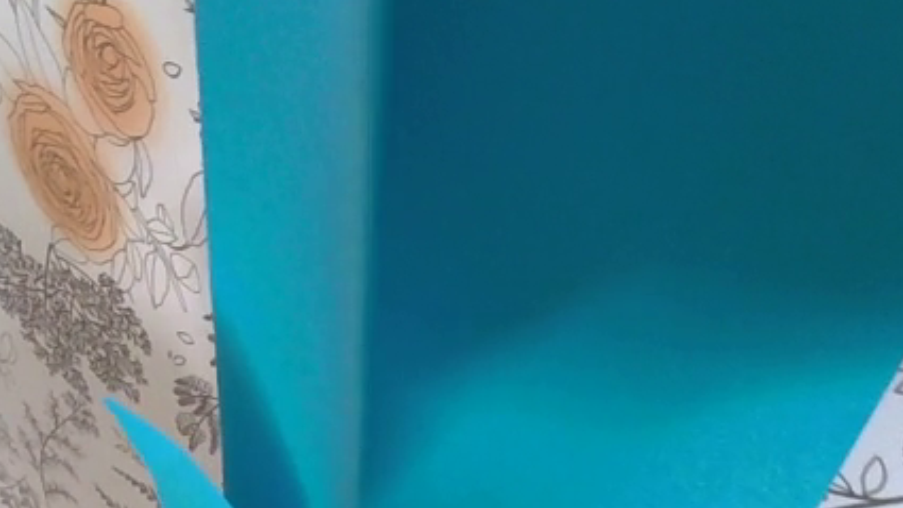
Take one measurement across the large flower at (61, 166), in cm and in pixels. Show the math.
Actual size ≈ 4.1 cm
Opposite edges: (21, 85), (106, 254)
Size in pixels = √((106 - 21)² + (254 - 85)²) = 189 px
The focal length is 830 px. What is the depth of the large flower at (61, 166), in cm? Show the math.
Distance = focal length · actual size / size in pixels = 830 · 4.1 / 189 = 18.0 cm
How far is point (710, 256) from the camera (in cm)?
8.9
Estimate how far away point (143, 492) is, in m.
0.27
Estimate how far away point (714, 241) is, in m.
0.09
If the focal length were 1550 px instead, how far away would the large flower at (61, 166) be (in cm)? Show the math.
Distance = focal length · actual size / size in pixels = 1550 · 4.1 / 189 = 33.6 cm
